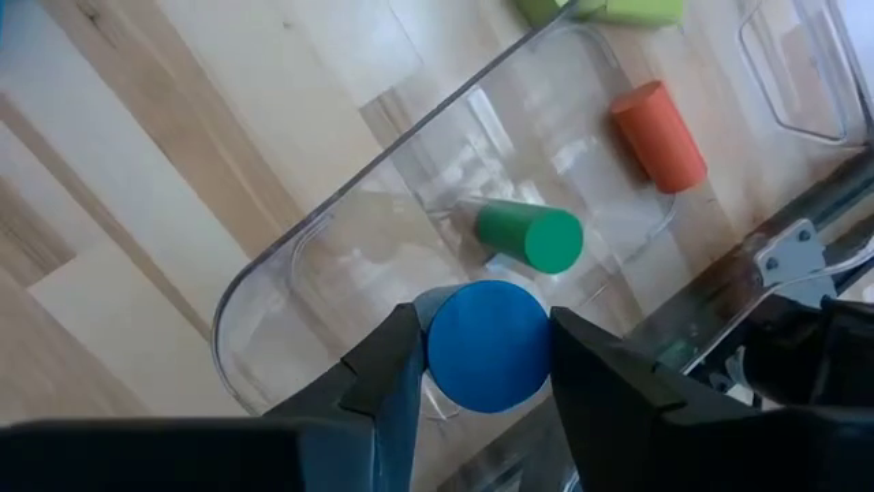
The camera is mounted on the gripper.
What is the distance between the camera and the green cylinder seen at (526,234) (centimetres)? About 19.7 cm.
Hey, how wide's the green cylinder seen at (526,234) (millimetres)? About 29 mm.
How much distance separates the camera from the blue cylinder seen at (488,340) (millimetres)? About 96 mm.
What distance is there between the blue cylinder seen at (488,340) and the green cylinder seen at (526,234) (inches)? About 4.2 in.
